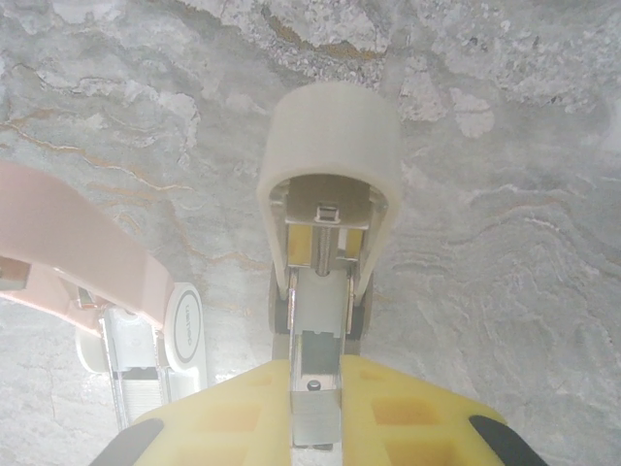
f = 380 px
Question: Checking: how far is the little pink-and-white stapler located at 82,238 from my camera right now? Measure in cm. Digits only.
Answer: 6.8

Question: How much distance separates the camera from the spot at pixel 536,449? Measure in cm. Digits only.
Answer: 12.6

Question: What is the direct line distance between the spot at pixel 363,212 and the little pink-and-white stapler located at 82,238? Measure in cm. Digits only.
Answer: 5.1

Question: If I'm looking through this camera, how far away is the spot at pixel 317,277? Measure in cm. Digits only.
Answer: 10.1

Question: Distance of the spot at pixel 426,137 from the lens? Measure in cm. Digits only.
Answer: 11.8

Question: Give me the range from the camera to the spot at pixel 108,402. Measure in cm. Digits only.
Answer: 13.0

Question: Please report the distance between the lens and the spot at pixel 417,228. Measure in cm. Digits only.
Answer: 12.1

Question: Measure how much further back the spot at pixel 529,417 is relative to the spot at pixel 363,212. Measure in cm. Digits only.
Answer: 6.5

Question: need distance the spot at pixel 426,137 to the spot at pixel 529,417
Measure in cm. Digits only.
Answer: 9.9

